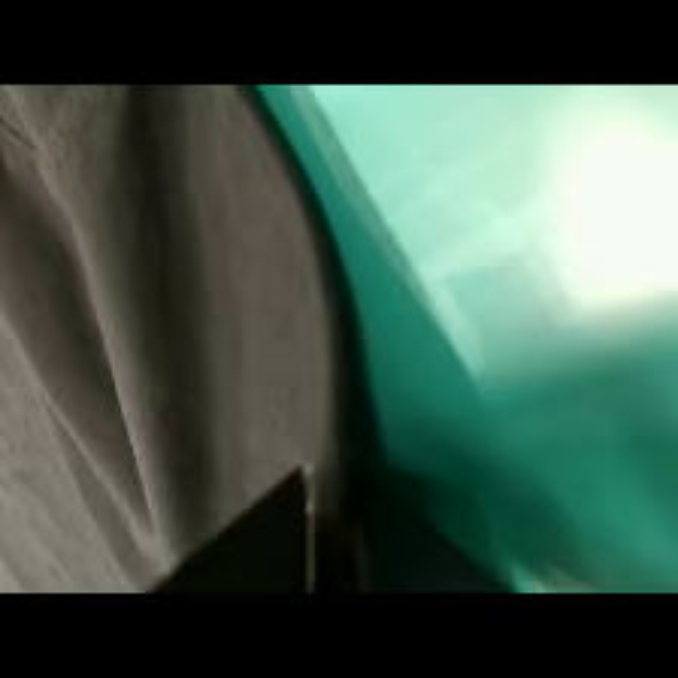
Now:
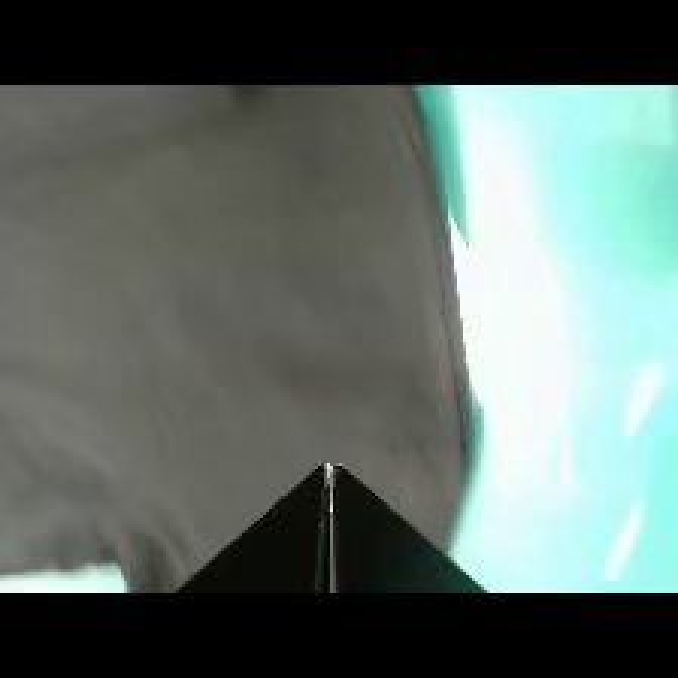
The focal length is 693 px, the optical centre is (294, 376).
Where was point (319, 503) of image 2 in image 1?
on the gripper
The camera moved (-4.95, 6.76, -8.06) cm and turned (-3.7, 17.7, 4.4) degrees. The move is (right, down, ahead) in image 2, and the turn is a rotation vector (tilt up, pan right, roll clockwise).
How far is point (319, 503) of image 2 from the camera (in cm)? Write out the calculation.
Match in image 1: it moves with the camera, so can't triangulate
Depth by eye ≈ 17.0 cm
